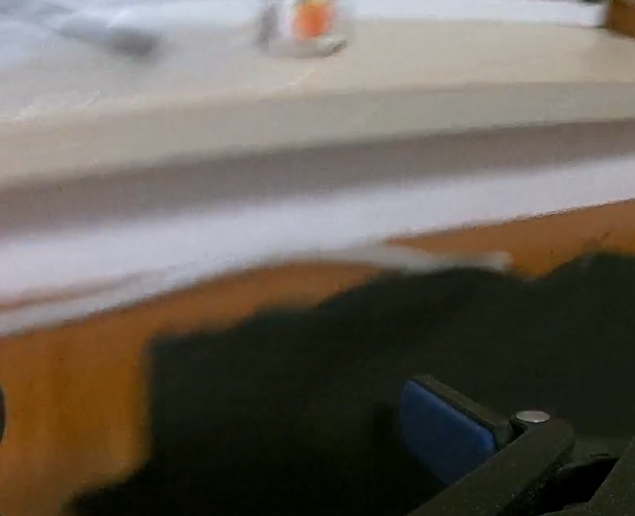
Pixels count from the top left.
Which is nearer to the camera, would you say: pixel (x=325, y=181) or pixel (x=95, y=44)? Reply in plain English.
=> Measured from the camera, the closer of pixel (x=325, y=181) and pixel (x=95, y=44) is pixel (x=95, y=44).
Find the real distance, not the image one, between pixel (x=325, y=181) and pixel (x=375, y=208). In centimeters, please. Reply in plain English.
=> The vector from pixel (x=325, y=181) to pixel (x=375, y=208) has a length of 4.2 centimeters.
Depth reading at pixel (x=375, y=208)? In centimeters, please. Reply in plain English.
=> Pixel (x=375, y=208) appears at a camera distance of 36.8 centimeters.
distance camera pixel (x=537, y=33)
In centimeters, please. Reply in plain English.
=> In this image, the depth of pixel (x=537, y=33) is roughly 42.4 centimeters.
